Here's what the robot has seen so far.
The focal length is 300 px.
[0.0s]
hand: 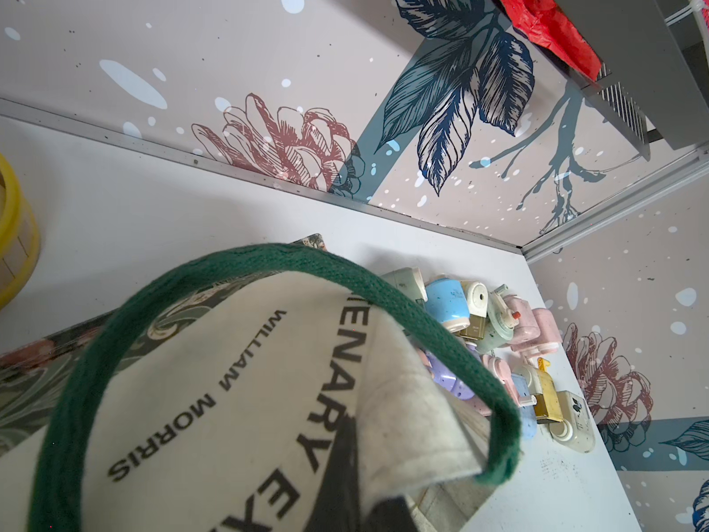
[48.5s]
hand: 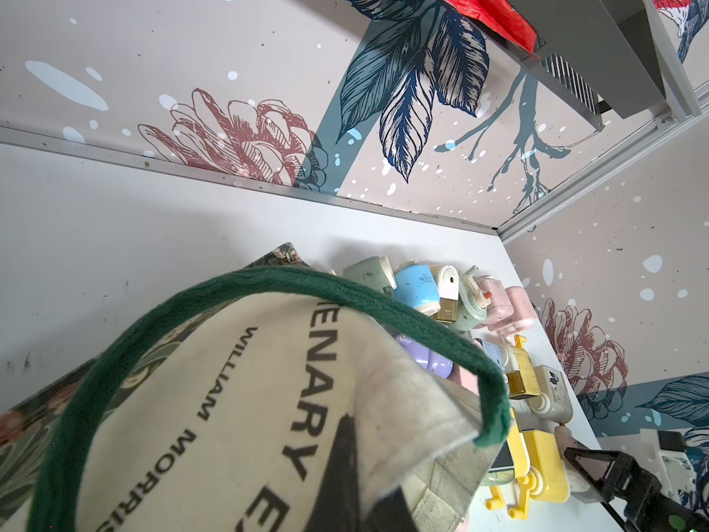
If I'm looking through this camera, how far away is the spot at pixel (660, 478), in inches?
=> Around 16.9 inches.
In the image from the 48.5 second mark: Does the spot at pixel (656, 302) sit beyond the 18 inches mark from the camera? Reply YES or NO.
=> YES
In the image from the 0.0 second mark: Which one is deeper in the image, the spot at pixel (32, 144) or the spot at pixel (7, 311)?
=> That's the spot at pixel (32, 144).
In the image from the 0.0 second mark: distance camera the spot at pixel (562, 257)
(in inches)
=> Roughly 31.8 inches from the viewpoint.
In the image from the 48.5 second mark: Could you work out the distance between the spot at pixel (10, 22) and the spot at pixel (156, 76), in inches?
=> They're about 4.3 inches apart.
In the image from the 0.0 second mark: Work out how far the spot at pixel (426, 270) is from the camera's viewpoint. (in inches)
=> About 21.8 inches from the camera.
